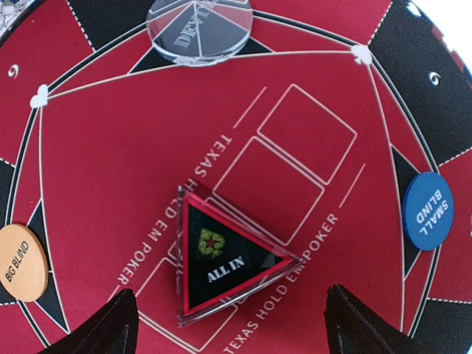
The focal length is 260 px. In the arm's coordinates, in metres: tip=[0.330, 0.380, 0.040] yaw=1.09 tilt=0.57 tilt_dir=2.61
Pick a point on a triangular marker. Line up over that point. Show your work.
Triangular marker: at (228, 261)
Going straight down, the gripper lands at: (231, 289)
Error right in the picture ≈ -0.001 m
Error up in the picture ≈ 0.014 m
Picture right, in the arm's axes = (cos(yaw), sin(yaw)) = (cos(1.09), sin(1.09)) = (0.462, 0.887)
Picture up, in the arm's axes = (-sin(yaw), cos(yaw)) = (-0.887, 0.462)
Move = error right × picture right + error up × picture up = -0.001 × (0.462, 0.887) + 0.014 × (-0.887, 0.462) = (-0.013, 0.006) m
Target = tip + move = (0.330, 0.380) + (-0.013, 0.006) = (0.317, 0.386) m
Distance to move = √((-0.013)² + 0.006²) = 0.014 m
Lined up before moving (within 0.02 m)? 0.014 < 0.02, so yes
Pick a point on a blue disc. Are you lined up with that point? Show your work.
Blue disc: at (428, 200)
Going straight down, the gripper lands at: (231, 289)
Error right in the picture ≈ 0.122 m
Error up in the picture ≈ 0.038 m
Picture right, in the arm's axes = (cos(yaw), sin(yaw)) = (cos(1.09), sin(1.09)) = (0.462, 0.887)
Picture up, in the arm's axes = (-sin(yaw), cos(yaw)) = (-0.887, 0.462)
Move = error right × picture right + error up × picture up = 0.122 × (0.462, 0.887) + 0.038 × (-0.887, 0.462) = (0.023, 0.126) m
Target = tip + move = (0.330, 0.380) + (0.023, 0.126) = (0.353, 0.506) m
Distance to move = √(0.023² + 0.126²) = 0.128 m
Lined up (within 0.02 m)? 0.128 ≥ 0.02, so no
